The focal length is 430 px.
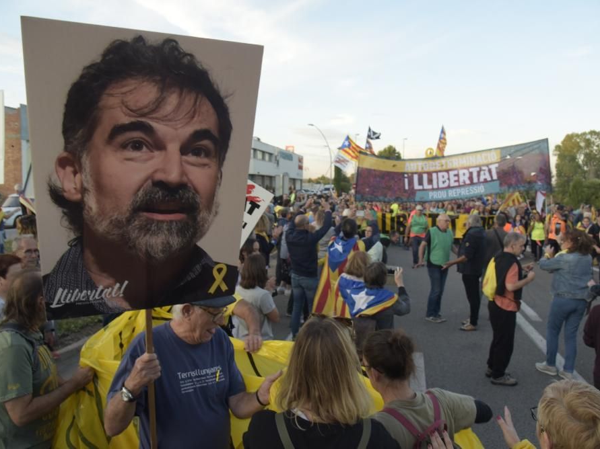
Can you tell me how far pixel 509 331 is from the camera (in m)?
5.14

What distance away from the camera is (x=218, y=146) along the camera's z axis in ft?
6.34

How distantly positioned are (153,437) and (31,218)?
17.8 feet

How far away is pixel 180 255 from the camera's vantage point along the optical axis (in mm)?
1939

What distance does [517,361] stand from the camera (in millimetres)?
5919

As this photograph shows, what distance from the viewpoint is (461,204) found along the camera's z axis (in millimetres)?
24643

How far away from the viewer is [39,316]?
2.33m

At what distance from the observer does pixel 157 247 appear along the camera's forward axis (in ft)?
6.17

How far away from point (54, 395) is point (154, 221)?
1267mm

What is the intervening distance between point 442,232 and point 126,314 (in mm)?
6023

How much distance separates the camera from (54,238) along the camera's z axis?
1703 mm

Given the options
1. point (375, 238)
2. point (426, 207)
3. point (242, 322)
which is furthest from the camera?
point (426, 207)

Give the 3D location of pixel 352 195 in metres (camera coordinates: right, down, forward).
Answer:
(4.50, -2.50, 36.80)

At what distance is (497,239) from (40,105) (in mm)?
8045

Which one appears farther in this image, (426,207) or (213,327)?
(426,207)

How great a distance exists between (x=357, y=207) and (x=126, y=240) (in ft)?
55.8

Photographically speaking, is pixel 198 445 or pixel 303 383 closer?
pixel 303 383

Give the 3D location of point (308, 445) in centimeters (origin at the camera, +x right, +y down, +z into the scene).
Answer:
(3, 84, 164)

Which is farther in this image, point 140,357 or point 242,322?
point 242,322

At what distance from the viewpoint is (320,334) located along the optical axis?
1871 mm

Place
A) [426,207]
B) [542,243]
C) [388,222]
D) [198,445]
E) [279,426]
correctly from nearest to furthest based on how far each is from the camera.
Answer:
[279,426], [198,445], [542,243], [388,222], [426,207]

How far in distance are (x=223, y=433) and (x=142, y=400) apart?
1.68 ft

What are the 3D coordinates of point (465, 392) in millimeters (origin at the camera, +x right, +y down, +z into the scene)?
(1939, 1974, 4999)
